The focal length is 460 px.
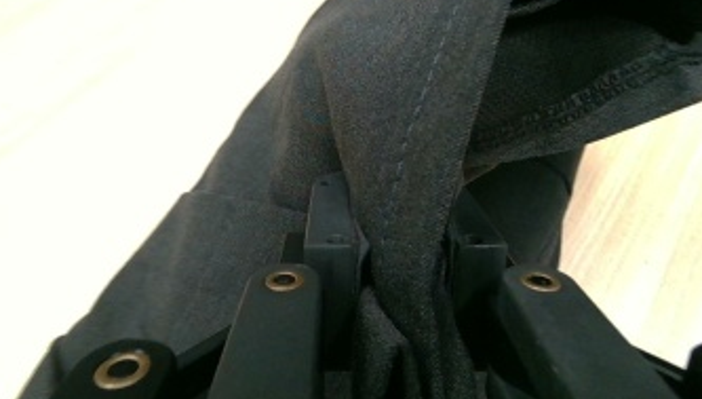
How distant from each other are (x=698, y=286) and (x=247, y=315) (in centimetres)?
19.7

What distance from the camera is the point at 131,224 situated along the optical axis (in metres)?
0.224

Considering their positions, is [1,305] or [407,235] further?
[1,305]

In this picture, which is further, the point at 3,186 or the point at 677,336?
the point at 3,186

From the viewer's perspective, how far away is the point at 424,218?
3.30 inches

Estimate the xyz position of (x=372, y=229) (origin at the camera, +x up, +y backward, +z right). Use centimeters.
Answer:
(-0.6, -8.8, 0.4)

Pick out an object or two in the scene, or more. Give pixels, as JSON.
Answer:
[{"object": "stitched fabric", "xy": [426, 72]}]

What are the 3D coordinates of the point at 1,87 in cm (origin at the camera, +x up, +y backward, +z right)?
(7.0, -28.1, -22.0)

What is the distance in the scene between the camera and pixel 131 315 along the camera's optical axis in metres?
0.195

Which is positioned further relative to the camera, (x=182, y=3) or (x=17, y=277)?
(x=182, y=3)

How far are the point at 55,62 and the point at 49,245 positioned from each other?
13.6 centimetres

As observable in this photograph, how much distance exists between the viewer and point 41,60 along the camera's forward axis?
0.290 meters

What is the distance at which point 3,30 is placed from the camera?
30.9 cm

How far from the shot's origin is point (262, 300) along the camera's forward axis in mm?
69

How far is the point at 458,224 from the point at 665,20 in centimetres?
11.9

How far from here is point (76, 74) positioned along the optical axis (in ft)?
0.921

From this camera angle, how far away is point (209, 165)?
0.759ft

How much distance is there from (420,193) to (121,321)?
16.4 centimetres
